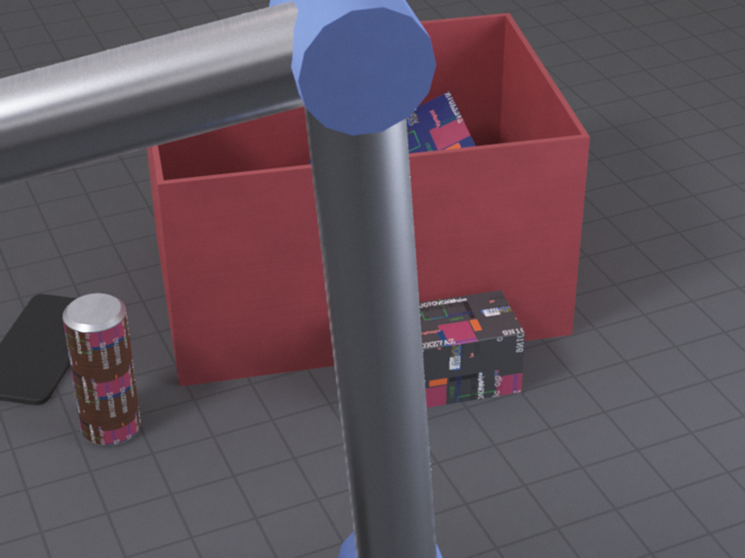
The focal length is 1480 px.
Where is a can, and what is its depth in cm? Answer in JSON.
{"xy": [102, 369], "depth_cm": 125.1}
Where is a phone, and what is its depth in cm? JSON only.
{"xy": [35, 352], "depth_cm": 140.2}
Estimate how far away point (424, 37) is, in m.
0.74
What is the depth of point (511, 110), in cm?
153.2
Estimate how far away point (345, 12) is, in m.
0.73
